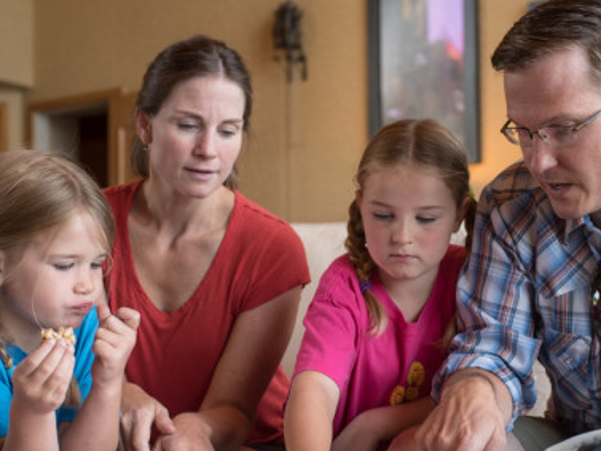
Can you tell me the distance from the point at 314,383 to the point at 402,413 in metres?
0.20

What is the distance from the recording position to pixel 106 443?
1.37 meters

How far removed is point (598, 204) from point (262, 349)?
764 millimetres

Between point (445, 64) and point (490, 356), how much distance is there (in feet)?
14.9

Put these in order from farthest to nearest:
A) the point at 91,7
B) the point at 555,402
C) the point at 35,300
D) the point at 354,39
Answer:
the point at 91,7 > the point at 354,39 > the point at 555,402 > the point at 35,300

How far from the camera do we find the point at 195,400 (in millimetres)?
1934

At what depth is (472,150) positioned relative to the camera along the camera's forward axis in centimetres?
565

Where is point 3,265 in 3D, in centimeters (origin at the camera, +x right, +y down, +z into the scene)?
(-44, 6, 144)

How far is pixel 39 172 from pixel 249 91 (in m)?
0.67

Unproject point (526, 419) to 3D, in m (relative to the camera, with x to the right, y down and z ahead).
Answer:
(0.40, 0.34, 1.64)

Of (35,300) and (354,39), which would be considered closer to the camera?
(35,300)

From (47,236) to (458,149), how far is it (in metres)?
0.70

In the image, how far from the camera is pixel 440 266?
1749 millimetres

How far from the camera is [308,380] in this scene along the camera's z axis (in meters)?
1.47

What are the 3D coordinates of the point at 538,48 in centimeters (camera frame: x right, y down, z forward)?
(34, -26, 138)

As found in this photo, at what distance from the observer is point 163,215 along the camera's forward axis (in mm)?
2032

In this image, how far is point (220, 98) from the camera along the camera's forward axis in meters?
1.87

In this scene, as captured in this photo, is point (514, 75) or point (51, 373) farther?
point (514, 75)

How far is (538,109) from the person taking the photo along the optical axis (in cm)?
139

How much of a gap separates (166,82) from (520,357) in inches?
34.8

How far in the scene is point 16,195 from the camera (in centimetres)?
144

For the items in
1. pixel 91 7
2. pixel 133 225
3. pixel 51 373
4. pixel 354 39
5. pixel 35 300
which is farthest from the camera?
pixel 91 7

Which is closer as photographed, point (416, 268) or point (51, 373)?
point (51, 373)
